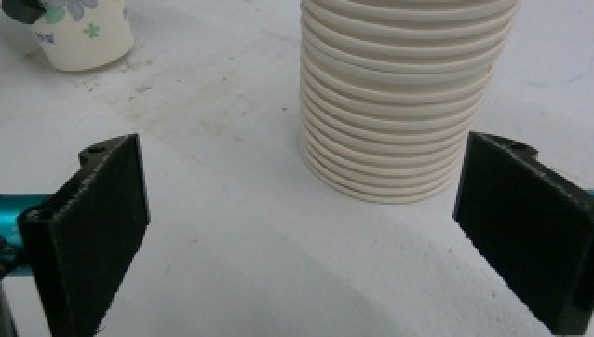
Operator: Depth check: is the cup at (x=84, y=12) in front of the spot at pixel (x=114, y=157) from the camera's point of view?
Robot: Nope.
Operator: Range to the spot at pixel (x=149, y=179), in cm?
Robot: 17.4 cm.
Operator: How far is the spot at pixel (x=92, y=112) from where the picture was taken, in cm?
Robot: 21.1 cm.
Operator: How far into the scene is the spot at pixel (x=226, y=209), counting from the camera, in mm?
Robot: 162 mm.
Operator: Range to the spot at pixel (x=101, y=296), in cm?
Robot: 7.8 cm.
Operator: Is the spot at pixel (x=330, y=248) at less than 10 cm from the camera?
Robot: Nope.
